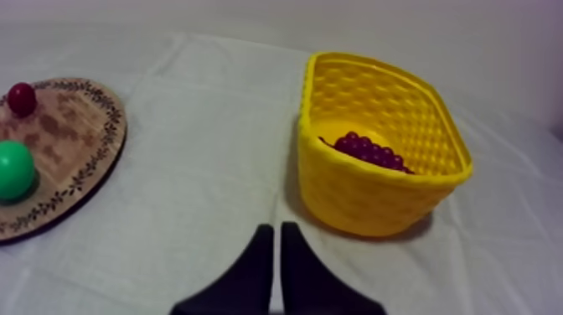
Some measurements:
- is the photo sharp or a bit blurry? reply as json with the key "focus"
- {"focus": "a bit blurry"}
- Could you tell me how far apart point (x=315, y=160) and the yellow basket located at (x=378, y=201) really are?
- roughly 6.7 centimeters
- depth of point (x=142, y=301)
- roughly 23.6 centimeters
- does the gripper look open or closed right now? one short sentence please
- the gripper looks closed or nearly closed, with just a thin gap between its dark fingers.
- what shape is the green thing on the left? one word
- round
